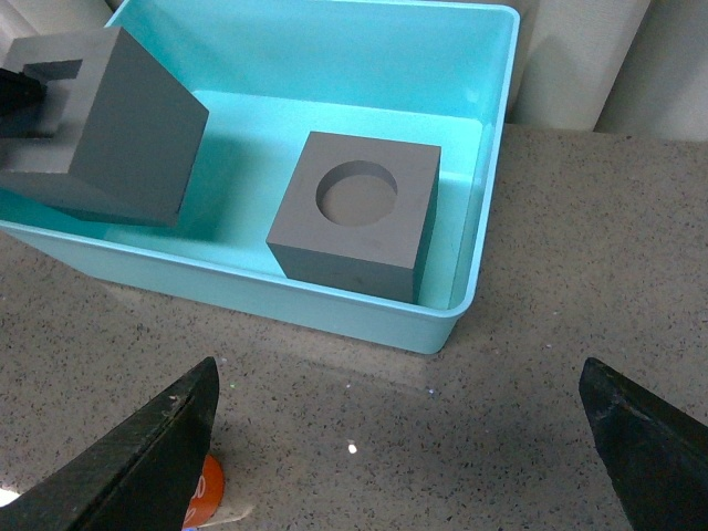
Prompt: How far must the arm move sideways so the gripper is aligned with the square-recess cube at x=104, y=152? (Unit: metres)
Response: left 0.156

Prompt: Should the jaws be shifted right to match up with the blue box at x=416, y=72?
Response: yes

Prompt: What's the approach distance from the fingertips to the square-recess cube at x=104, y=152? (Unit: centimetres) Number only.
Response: 18.2

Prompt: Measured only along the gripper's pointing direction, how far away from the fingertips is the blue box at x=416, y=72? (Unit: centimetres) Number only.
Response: 32.4

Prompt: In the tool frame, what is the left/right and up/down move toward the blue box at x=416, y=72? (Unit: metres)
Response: right 0.042 and up 0.030

